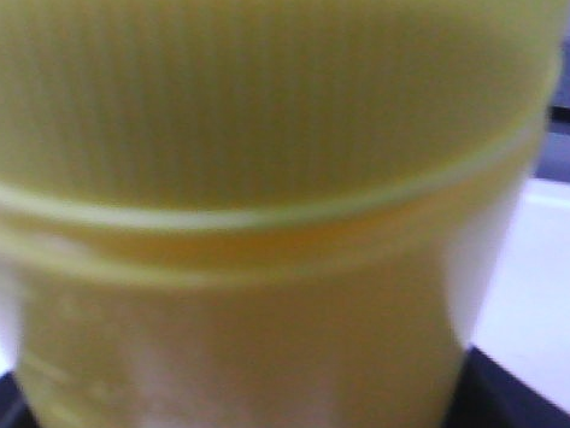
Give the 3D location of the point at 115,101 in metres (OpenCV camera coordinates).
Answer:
(-0.020, -0.013, 0.069)

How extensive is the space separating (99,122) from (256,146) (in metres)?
0.02

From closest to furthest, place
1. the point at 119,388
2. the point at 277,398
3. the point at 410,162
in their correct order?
the point at 277,398 < the point at 119,388 < the point at 410,162

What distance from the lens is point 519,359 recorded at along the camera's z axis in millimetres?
280

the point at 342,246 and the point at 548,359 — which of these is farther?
the point at 548,359

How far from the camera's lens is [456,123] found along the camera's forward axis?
0.427 feet

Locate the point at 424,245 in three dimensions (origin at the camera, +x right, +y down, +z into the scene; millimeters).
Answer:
(27, 6, 116)

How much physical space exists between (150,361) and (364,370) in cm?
2.7

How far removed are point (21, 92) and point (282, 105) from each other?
0.03 metres

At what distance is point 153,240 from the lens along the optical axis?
0.07 m

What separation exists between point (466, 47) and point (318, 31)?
0.06m

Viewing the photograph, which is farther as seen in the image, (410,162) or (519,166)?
(519,166)

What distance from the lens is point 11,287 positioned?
0.251ft

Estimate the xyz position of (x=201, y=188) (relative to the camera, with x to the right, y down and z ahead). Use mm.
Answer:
(-10, -3, 73)

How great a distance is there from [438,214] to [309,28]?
7.3 centimetres

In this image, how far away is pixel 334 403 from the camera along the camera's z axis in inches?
3.05

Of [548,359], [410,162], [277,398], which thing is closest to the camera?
[277,398]

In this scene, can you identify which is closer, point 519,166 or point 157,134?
point 157,134

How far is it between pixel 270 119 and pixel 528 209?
323 mm

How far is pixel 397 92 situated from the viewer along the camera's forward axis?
96 mm

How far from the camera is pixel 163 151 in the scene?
0.07 meters

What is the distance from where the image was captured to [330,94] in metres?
0.08

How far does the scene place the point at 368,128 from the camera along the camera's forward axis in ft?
0.29
